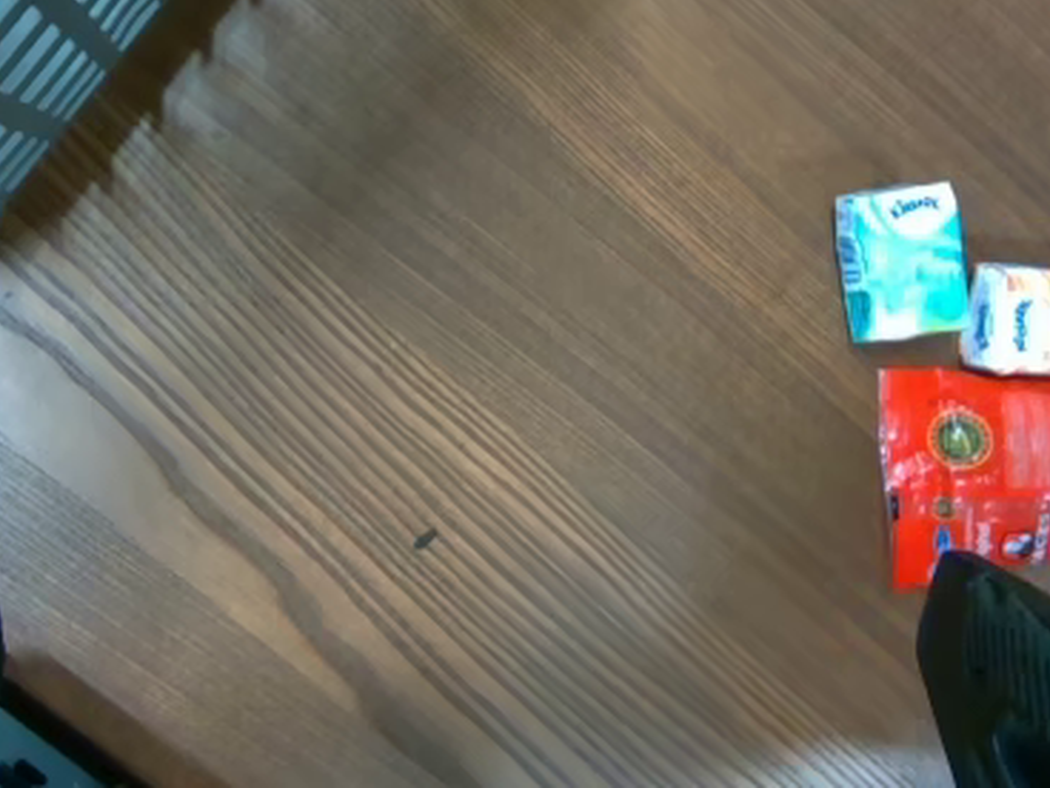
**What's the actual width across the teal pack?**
5.7 cm

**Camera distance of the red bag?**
44.6 cm

